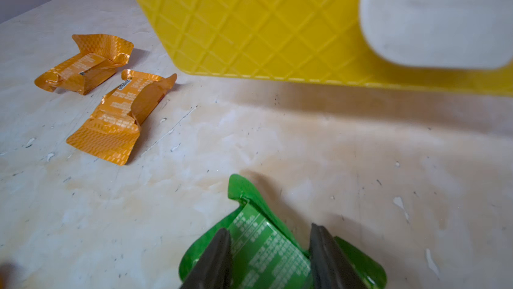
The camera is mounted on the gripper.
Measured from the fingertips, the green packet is 1.3 cm away.
